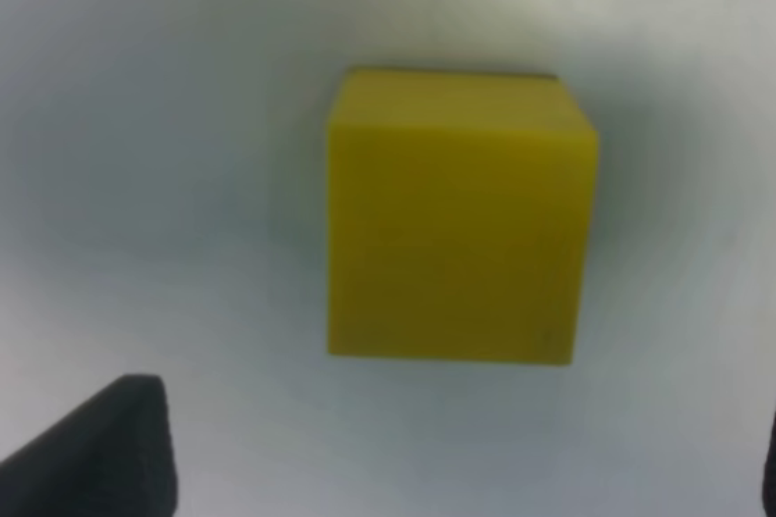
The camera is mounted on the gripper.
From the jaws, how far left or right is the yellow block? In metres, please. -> left 0.002
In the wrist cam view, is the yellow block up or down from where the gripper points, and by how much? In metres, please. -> up 0.031
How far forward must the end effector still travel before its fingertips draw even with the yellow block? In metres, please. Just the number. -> 0.016
